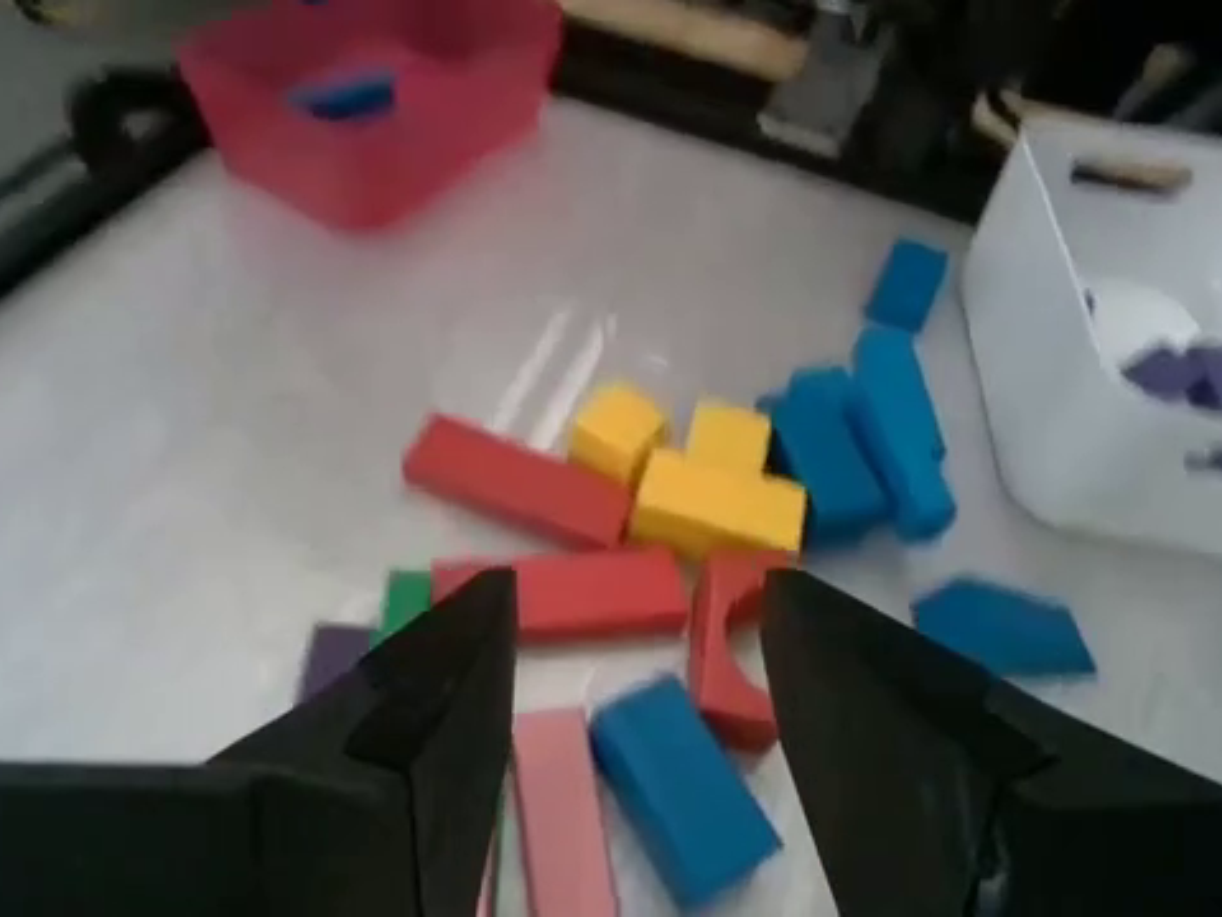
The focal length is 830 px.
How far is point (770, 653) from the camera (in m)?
0.098
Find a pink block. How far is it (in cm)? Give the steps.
Pixel: (558, 796)
Edges: (520, 820), (600, 810)
Size in the image = sqrt((600 - 520)^2 + (820 - 810)^2) = 81 px
Physical size: about 2.5 cm
Distance = focal length * physical size / size in the image = 830 * 2.5 / 81 = 25.6 cm
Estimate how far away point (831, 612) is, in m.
0.088
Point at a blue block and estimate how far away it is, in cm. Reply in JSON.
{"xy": [686, 783], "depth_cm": 24.3}
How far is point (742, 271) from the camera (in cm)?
43.5
